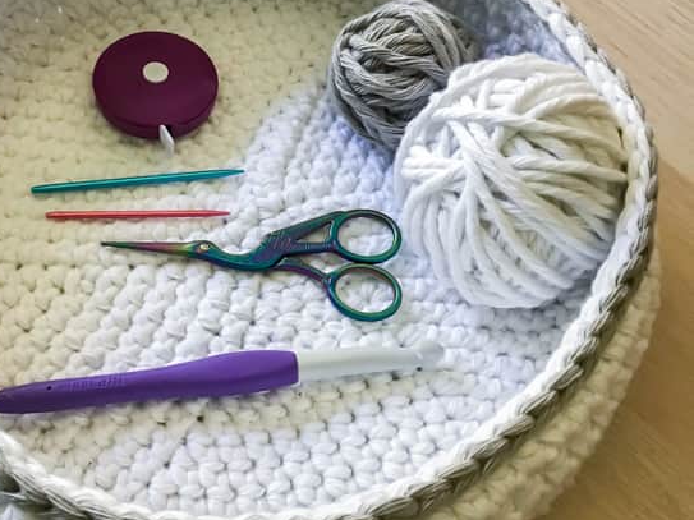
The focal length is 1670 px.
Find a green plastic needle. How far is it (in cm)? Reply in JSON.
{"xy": [131, 180], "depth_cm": 62.5}
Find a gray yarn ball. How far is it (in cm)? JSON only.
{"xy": [395, 65], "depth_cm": 61.1}
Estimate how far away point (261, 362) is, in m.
0.569
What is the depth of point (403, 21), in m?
0.614
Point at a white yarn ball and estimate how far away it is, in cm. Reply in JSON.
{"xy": [511, 182], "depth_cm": 56.2}
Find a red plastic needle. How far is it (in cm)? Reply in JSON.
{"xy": [131, 215], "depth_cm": 61.7}
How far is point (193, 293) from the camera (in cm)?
60.2
